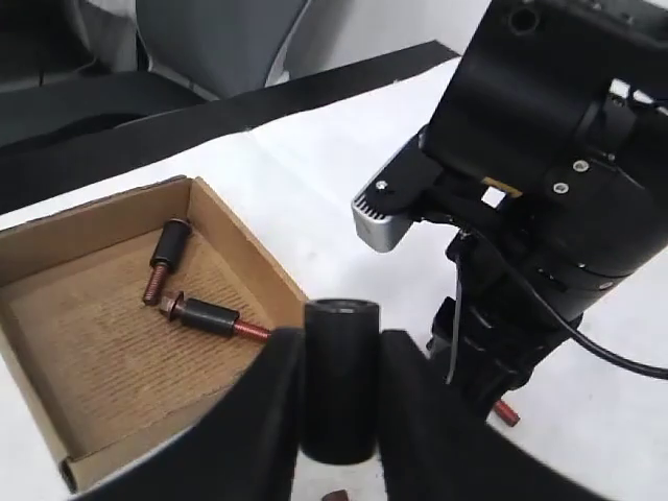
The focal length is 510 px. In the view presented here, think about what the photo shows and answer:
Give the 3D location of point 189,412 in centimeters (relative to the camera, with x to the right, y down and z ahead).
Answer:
(-7.8, 10.0, 28.0)

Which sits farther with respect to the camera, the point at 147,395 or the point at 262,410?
the point at 147,395

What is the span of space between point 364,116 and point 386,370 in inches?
19.40

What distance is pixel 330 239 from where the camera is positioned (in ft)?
1.396

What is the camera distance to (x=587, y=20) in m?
0.163

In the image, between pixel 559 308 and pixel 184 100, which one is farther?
pixel 184 100

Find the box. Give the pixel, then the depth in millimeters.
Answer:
(235, 223), 361 millimeters

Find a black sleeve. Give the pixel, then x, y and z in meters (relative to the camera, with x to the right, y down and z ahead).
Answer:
[339, 402], at (0.001, 0.036, 0.106)

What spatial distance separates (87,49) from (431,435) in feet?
6.505

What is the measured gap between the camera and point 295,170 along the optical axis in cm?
47.9

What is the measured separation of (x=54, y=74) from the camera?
1.663 m

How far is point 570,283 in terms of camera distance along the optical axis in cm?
21.9

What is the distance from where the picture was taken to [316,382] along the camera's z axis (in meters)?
0.108

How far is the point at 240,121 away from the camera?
0.521 meters

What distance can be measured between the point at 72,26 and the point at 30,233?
172.4 centimetres

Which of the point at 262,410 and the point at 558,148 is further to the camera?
the point at 558,148

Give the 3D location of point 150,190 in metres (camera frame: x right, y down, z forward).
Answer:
(-0.132, -0.027, 0.370)

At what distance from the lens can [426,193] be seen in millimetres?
236

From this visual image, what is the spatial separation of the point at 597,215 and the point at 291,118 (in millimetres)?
387
